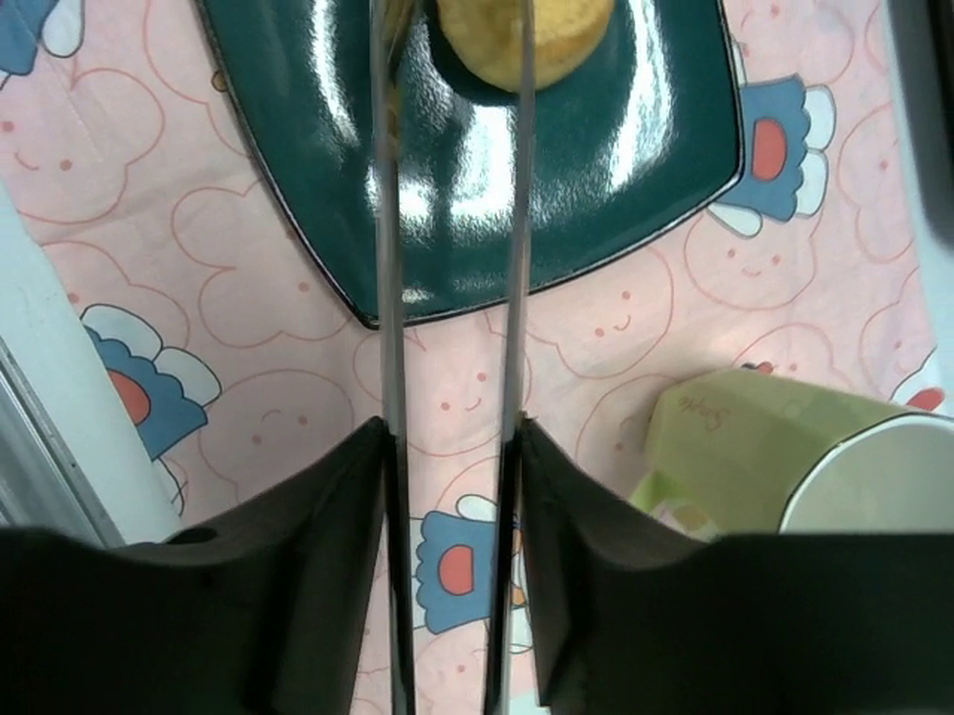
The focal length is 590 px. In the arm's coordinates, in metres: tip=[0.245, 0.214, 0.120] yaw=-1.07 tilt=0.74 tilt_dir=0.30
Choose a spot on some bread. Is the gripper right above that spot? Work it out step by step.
Bread: pixel (482, 29)
Spot straight below the gripper: (418, 364)
Gap right in the image ≈ 0.017 m
Gap up in the image ≈ 0.119 m
Image right, in the arm's axes = (cos(yaw), sin(yaw)) = (cos(-1.07), sin(-1.07)) = (0.480, -0.877)
Image up, in the arm's axes = (-sin(yaw), cos(yaw)) = (0.877, 0.480)
Move = gap right × image right + gap up × image up = 0.017 × (0.480, -0.877) + 0.119 × (0.877, 0.480) = (0.113, 0.042) m
Goal = tip + move = (0.245, 0.214) + (0.113, 0.042) = (0.358, 0.256) m
Distance to move = √(0.113² + 0.042²) = 0.121 m
Lined up (within 0.02 m)? 0.121 ≥ 0.02, so no
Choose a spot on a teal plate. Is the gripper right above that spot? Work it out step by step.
Teal plate: pixel (637, 130)
Spot straight below the gripper: (418, 364)
Gap right in the image ≈ 0.084 m
Gap up in the image ≈ 0.095 m
Image right, in the arm's axes = (cos(yaw), sin(yaw)) = (cos(-1.07), sin(-1.07)) = (0.480, -0.877)
Image up, in the arm's axes = (-sin(yaw), cos(yaw)) = (0.877, 0.480)
Move = gap right × image right + gap up × image up = 0.084 × (0.480, -0.877) + 0.095 × (0.877, 0.480) = (0.124, -0.028) m
Goal = tip + move = (0.245, 0.214) + (0.124, -0.028) = (0.369, 0.186) m
Distance to move = √(0.124² + (-0.028)²) = 0.127 m
Lined up (within 0.02 m)? 0.127 ≥ 0.02, so no
